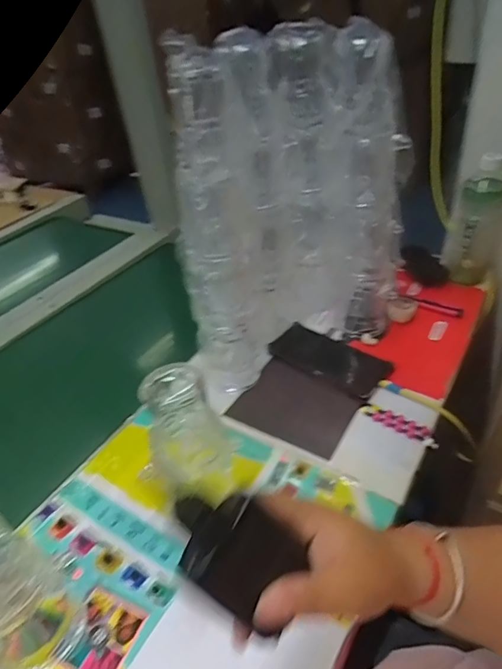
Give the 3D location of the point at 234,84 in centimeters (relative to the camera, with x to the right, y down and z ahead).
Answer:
(-1.5, -22.8, 41.7)

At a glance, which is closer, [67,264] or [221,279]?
[221,279]

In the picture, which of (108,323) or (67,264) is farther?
(67,264)

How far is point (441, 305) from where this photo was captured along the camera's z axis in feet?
2.333

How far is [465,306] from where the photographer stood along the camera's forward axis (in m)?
0.704

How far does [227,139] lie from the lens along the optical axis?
0.440 metres

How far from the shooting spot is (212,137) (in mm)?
428

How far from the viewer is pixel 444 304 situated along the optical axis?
0.712m

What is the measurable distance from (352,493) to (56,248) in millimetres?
1145

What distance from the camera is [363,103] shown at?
0.506 meters

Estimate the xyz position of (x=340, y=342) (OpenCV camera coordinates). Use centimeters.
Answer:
(12.9, 1.2, 65.9)

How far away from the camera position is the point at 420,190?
0.812 m

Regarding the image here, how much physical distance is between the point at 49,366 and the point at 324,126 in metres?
0.667

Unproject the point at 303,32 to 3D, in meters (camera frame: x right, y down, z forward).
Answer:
(0.059, -0.342, 0.518)

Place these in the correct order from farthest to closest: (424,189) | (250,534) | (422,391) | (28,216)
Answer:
1. (28,216)
2. (424,189)
3. (422,391)
4. (250,534)

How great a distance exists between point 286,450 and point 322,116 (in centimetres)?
38.5

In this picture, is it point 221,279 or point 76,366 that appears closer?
point 221,279

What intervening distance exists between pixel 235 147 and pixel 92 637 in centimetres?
46.6

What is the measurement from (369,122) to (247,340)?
0.291m

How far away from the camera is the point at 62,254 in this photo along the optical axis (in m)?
1.316

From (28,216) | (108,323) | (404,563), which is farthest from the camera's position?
(28,216)

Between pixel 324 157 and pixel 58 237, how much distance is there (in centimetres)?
94.7

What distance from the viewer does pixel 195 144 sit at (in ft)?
1.382
